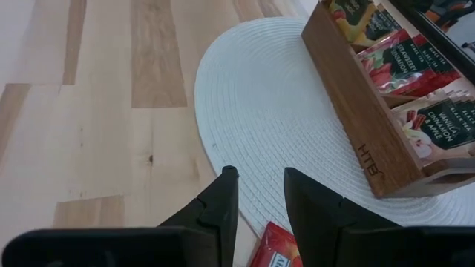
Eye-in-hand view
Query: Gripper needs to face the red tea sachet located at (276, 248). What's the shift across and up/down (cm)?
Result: 1.3 centimetres right, 6.5 centimetres down.
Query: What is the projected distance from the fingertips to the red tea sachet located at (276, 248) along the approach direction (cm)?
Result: Approximately 2.1 centimetres.
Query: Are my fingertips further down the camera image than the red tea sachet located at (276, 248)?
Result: No.
